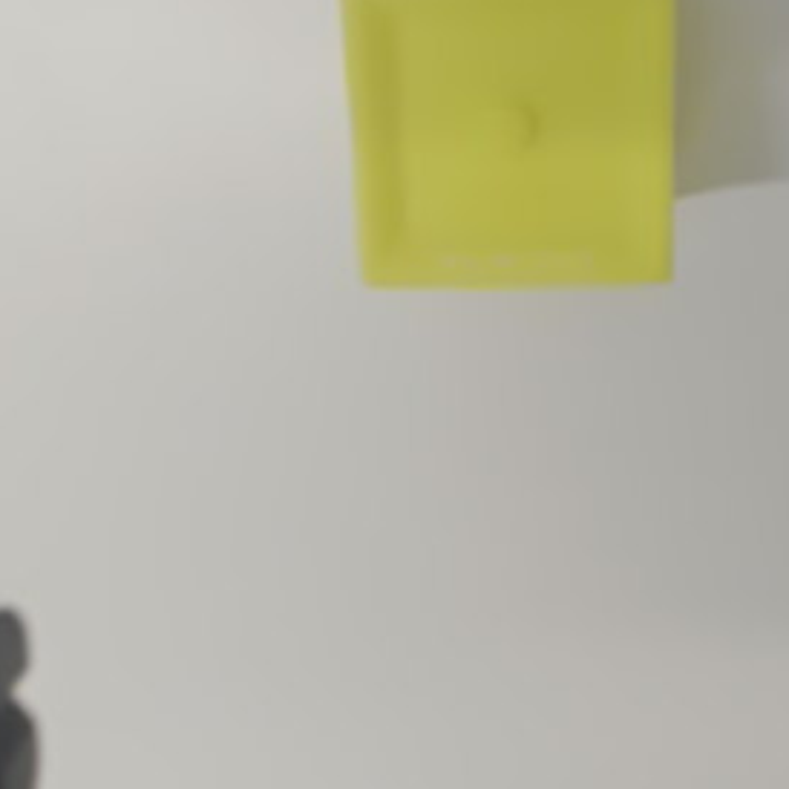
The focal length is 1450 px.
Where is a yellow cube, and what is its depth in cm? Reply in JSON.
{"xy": [514, 64], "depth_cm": 23.8}
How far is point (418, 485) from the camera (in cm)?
31.5
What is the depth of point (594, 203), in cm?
24.5
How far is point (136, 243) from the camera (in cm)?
30.0
